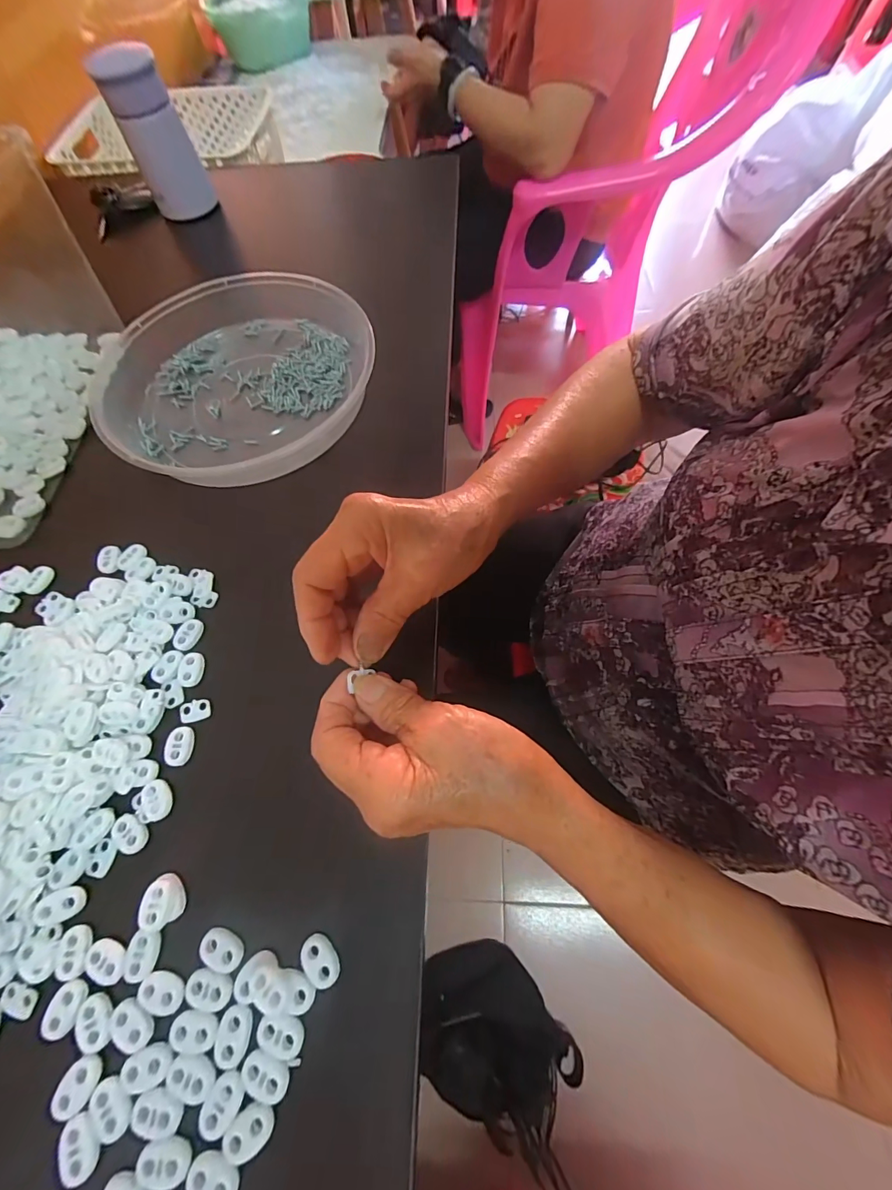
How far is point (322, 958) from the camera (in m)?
0.208
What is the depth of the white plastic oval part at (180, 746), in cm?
26.0
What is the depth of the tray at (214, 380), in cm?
37.1
